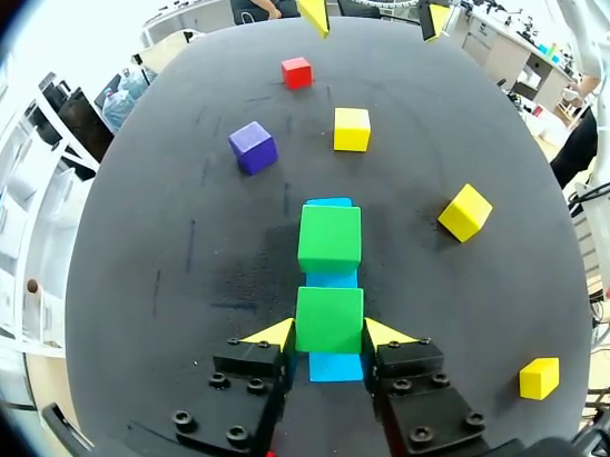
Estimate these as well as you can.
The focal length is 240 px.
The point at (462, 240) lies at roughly 16.2 cm from the camera.
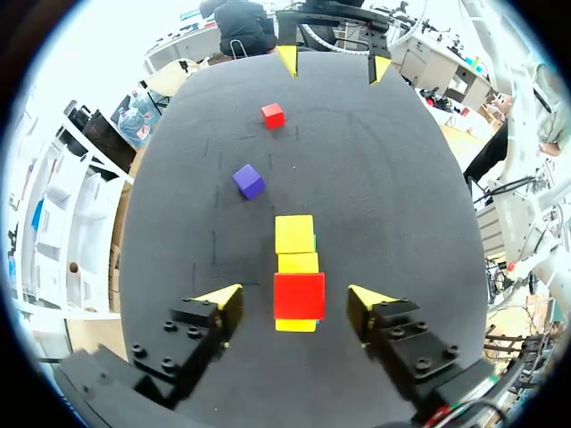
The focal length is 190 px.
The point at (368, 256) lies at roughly 22.6 cm from the camera.
